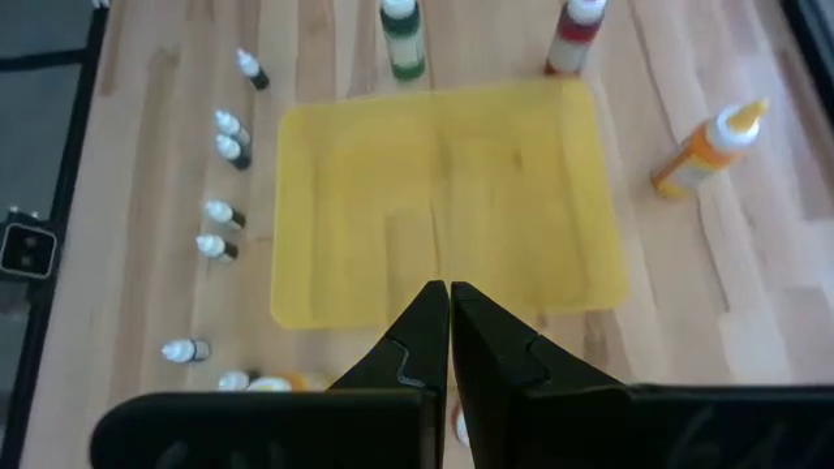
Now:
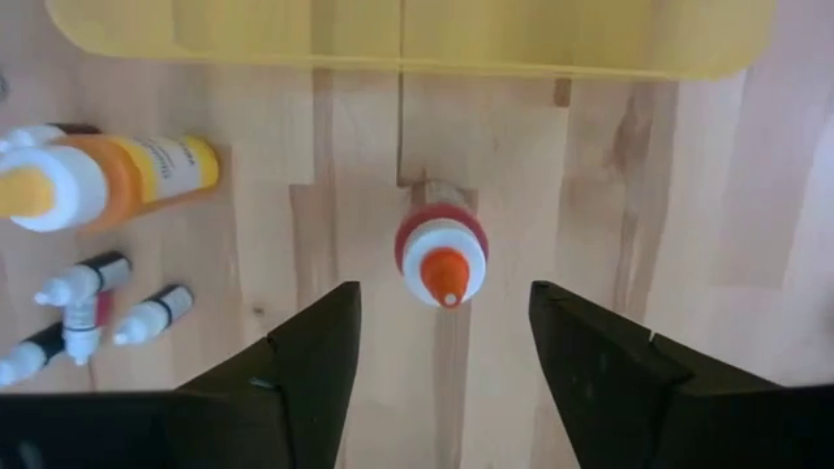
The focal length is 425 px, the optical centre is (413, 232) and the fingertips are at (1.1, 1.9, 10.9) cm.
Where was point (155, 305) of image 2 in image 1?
out of view
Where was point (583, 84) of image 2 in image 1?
[553, 314]
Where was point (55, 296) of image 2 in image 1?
out of view
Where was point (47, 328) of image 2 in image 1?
out of view
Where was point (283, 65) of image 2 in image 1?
[371, 324]
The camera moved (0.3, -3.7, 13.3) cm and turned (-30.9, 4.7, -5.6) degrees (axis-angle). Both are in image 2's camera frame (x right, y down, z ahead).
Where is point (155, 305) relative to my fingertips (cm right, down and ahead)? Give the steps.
Same point in image 1: out of view, so can't triangulate
Depth by eye ≈ 21.7 cm
Right of the camera = (x − centre x) × depth / focal length = (155 − 413) × 21.7 / 425 = -13.2 cm
Down from the camera = (y − centre y) × depth / focal length = (305 − 232) × 21.7 / 425 = 3.7 cm
From the fingertips = (right, down, depth) − fingertips = (-13.2, 3.7, 21.7) − (1.1, 1.9, 10.9) = (-14.3, 1.8, 10.8) cm
Between the fingers? no
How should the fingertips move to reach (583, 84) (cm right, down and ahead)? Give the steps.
Same point in image 1: (553, 314)
Lens distortion: small
With the camera's turn undone = (553, 314) rotated by (30.9, -4.7, 5.6) degrees = (522, 91)
Disparity in x = 522 − 583 = -61 px
Pixels from centre = 522 − 413 = 109 px
Depth = (focal length × move right − pixels from centre × move ahead) / disparity = (425 × 0.3 − 109 × 13.3) / (-61) = (127.5 − 1449.7) / (-61) = -1322.2 / (-61) = 21.7 cm
Right of the camera = (x − centre x) × depth / focal length = (583 − 413) × 21.7 / 425 = 8.7 cm
Down from the camera = (y − centre y) × depth / focal length = (84 − 232) × 21.7 / 425 = -7.6 cm
From the fingertips = (right, down, depth) − fingertips = (8.7, -7.6, 21.7) − (1.1, 1.9, 10.9) = (7.6, -9.5, 10.8) cm
Between the fingers? no
